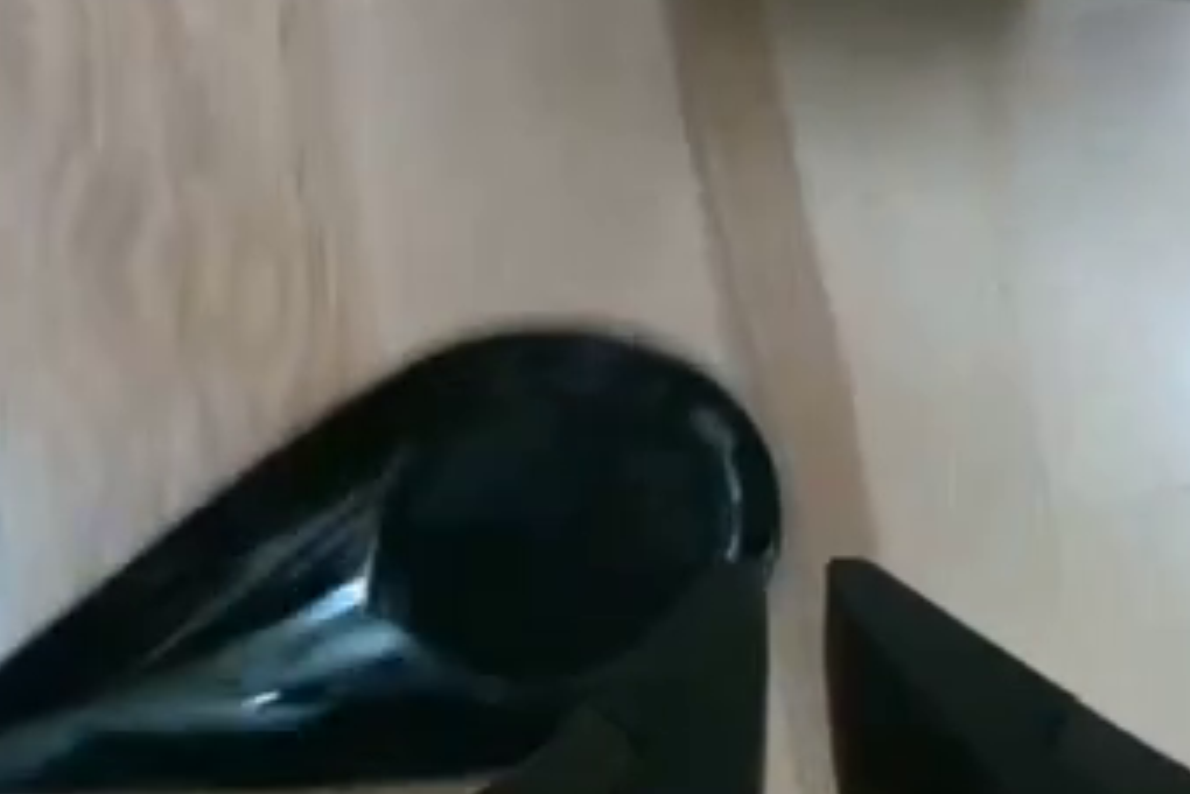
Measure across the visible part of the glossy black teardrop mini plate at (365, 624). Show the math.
Actual size ≈ 4.1 cm
Edge pixels: (211, 501), (423, 779)
Apparent size = √((423 - 211)² + (779 - 501)²) = 350 px
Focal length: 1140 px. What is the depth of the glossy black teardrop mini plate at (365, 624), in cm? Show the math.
Depth = focal length × actual size / apparent size = 1140 × 4.1 / 350 = 13.4 cm
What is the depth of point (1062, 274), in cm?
16.4
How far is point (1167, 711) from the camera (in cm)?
15.9
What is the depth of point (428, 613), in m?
0.133
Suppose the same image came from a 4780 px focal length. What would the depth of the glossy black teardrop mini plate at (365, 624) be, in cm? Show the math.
Depth = focal length × actual size / apparent size = 4780 × 4.1 / 350 = 56.0 cm
